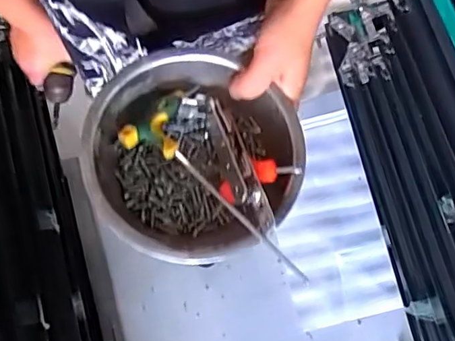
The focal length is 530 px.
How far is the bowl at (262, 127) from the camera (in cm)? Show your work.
Edges: (81, 157), (307, 157)
True size: about 19.7 cm
Size in pixels = 307 - 81 = 226 px
Distance from the camera = focal length * true size / size in pixels = 530 * 19.7 / 226 = 46.2 cm
